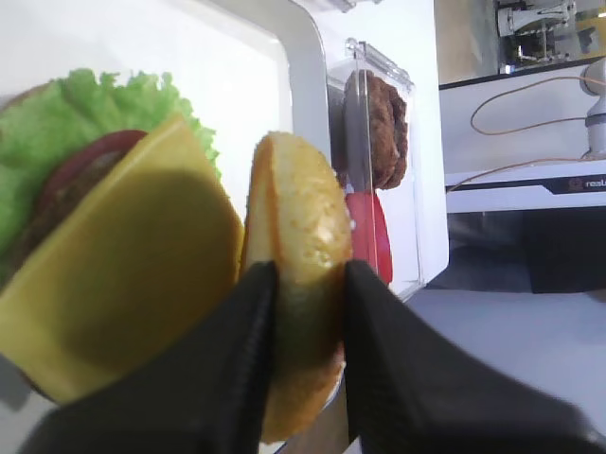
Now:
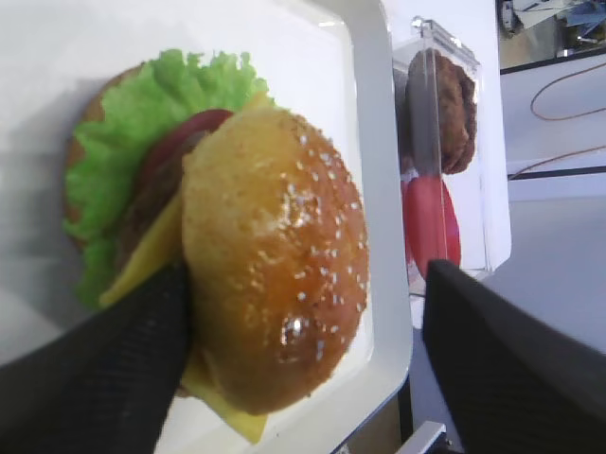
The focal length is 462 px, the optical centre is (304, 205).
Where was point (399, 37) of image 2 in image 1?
[336, 56]
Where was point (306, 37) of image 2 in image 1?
[239, 54]
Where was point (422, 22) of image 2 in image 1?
[356, 43]
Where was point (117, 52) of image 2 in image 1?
[28, 69]
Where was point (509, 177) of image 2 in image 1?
[449, 188]
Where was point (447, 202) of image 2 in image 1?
[378, 219]
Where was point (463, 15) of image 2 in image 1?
[403, 35]
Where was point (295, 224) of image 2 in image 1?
moved
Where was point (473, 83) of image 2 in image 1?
[405, 104]
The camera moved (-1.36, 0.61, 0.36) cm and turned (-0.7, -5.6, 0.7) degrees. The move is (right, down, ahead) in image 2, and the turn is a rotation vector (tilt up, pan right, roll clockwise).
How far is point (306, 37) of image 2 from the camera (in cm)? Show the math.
In image 1: (239, 54)
Lens distortion: small
With the camera's turn undone = (239, 54) rotated by (0.7, 5.6, -0.7) degrees = (283, 50)
Disparity in x = 283 - 306 = -23 px
Pixels from centre = 283 - 304 = -21 px
Depth = (focal length * move right - pixels from centre * move ahead) / disparity = (462 * (-1.36) - (-21) * 0.36) / (-23) = (-628.32 - (-7.56)) / (-23) = -620.76 / (-23) = 27.0 cm
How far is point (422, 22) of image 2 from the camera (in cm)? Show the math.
In image 1: (356, 43)
Lens distortion: small
With the camera's turn undone = (356, 43) rotated by (0.7, 5.6, -0.7) degrees = (401, 33)
Disparity in x = 401 - 422 = -21 px
Pixels from centre = 401 - 304 = 97 px
Depth = (focal length * move right - pixels from centre * move ahead) / disparity = (462 * (-1.36) - 97 * 0.36) / (-21) = (-628.32 - 34.92) / (-21) = -663.24 / (-21) = 31.6 cm
